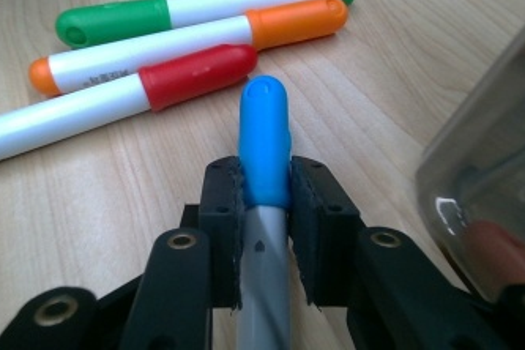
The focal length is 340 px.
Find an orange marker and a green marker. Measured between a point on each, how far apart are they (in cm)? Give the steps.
Orange marker: pixel (73, 70), depth ≈ 13.0 cm
Green marker: pixel (90, 26), depth ≈ 13.9 cm
Difference across the image ≈ 2.1 cm
Depth difference = 13.9 - 13.0 = 0.9 cm
Distance = √(difference across the image² + depth difference²) = √(2.1² + 0.9²) = 2.3 cm
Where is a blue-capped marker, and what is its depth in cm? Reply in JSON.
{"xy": [262, 322], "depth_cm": 7.6}
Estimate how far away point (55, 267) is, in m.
0.109
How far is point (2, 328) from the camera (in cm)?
10.1
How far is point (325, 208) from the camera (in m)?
0.069
